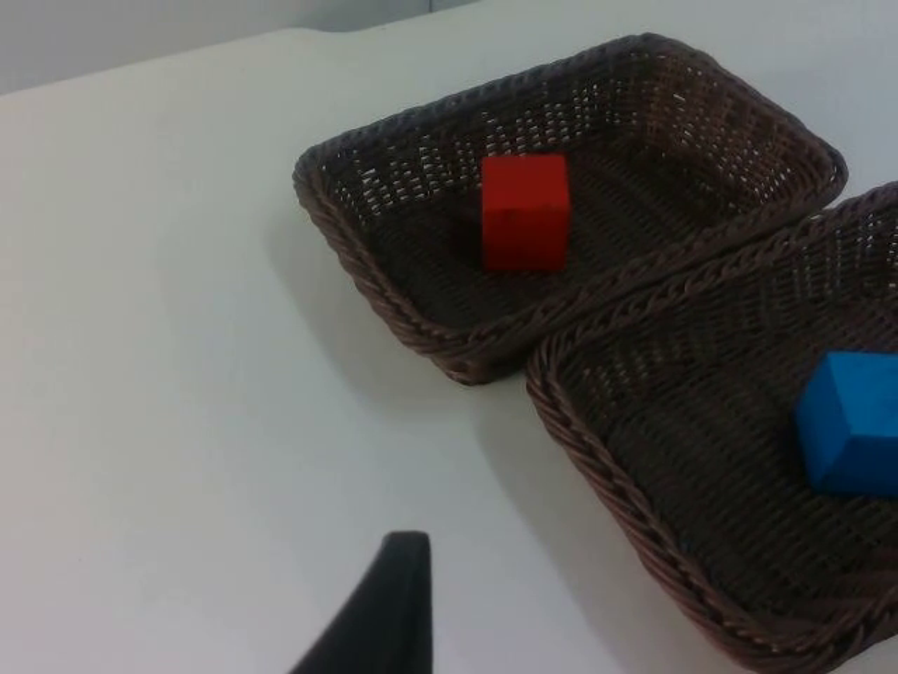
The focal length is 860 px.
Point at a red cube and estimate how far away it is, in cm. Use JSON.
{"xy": [525, 188], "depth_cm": 49.0}
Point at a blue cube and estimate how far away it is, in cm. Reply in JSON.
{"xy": [846, 413], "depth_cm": 39.6}
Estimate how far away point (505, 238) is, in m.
0.497
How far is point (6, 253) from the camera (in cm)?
56.2
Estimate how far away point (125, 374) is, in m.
0.496
